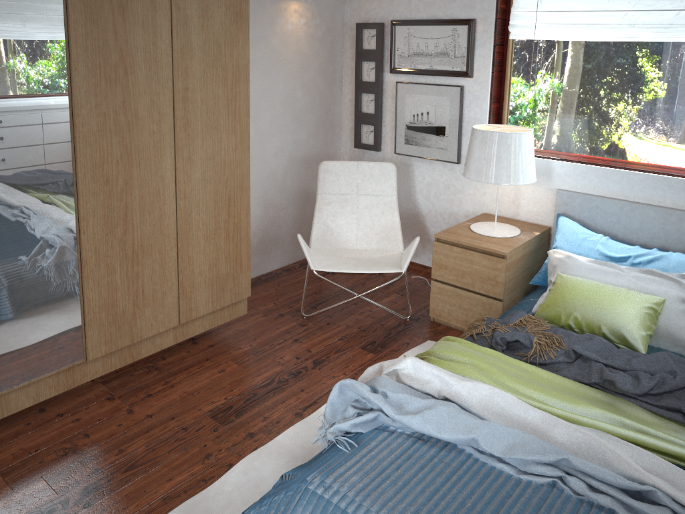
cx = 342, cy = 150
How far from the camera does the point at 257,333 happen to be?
3130 mm

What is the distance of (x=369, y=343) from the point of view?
3.06 meters

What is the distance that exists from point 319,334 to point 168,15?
1.80 m

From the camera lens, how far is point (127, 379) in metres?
2.67

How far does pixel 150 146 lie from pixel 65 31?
0.57 metres

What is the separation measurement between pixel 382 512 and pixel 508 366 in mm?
784

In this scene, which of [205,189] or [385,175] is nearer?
[205,189]

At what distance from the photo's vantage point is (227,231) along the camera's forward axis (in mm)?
2879

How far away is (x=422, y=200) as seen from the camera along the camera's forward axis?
401cm

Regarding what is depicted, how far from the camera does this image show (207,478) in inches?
81.7

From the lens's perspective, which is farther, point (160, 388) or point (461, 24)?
point (461, 24)

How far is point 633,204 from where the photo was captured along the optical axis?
310 centimetres

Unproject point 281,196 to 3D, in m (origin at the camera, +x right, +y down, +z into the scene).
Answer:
(-0.41, 0.31, 3.99)

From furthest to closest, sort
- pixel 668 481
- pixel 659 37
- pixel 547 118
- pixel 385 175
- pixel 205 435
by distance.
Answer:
pixel 385 175 > pixel 547 118 > pixel 659 37 > pixel 205 435 > pixel 668 481

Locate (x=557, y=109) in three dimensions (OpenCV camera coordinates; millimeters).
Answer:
(1282, -248, 3478)

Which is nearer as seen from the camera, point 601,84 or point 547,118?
point 601,84

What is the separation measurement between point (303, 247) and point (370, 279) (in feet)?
2.78

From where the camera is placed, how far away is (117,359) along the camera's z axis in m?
2.53

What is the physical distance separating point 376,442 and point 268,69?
2.47m

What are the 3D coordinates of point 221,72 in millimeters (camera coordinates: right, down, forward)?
(-567, -366, 2725)

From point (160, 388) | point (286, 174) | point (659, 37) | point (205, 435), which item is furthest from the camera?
point (286, 174)

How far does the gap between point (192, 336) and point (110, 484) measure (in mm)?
1057

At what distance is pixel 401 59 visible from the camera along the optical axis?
13.0 feet
